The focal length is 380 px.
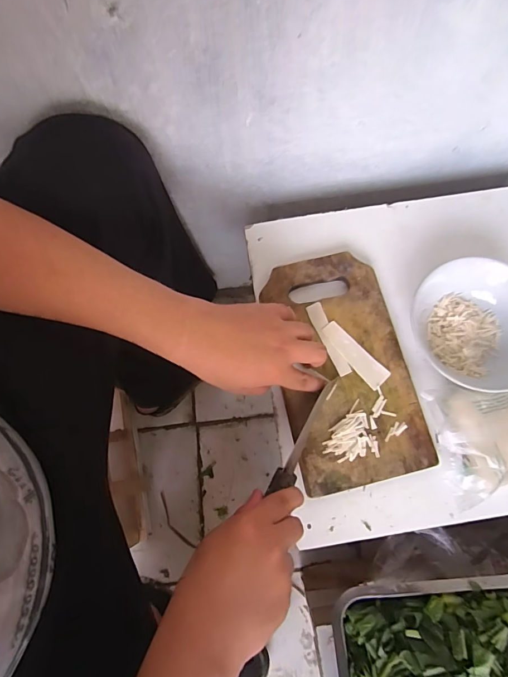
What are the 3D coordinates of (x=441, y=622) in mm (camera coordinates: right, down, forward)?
(209, 316, 406)

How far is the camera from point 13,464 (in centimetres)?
35.7

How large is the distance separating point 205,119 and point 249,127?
5.4cm

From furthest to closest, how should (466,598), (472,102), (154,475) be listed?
(154,475)
(472,102)
(466,598)

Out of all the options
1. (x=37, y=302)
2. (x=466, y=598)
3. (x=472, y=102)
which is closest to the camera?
(x=37, y=302)

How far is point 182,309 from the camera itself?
13.91 inches

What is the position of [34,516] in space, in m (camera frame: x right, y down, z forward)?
(-0.199, 0.162, 0.349)

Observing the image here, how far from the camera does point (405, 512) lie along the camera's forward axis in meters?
0.415

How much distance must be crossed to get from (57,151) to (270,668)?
2.756ft

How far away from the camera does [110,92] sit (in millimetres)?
402

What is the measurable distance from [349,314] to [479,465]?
0.218 metres

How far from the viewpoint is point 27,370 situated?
2.008 feet

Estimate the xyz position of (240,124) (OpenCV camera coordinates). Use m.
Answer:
(-0.015, -0.253, 0.458)

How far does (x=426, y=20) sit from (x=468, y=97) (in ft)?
0.415

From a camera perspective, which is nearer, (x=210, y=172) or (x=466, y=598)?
(x=466, y=598)

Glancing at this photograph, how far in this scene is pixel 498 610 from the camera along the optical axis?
0.401 metres

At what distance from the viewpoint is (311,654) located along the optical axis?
652mm

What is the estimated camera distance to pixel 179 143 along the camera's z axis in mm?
475

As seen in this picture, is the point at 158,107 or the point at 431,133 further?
the point at 431,133

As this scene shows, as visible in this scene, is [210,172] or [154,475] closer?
[210,172]

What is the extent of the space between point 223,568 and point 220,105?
0.459m

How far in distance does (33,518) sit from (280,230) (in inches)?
17.04

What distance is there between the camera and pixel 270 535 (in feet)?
1.024
